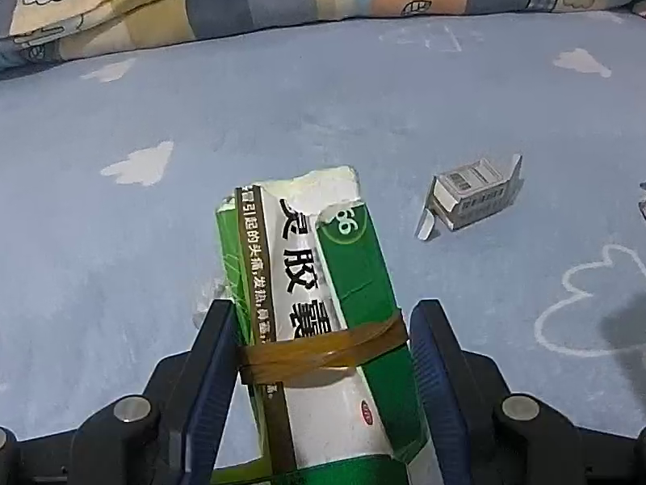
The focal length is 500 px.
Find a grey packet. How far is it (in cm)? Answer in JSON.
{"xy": [471, 196], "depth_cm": 34.2}
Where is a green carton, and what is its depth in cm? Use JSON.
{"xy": [313, 324], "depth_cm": 10.9}
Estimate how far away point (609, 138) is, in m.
0.46
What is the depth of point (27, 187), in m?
0.46
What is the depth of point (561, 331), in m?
0.28
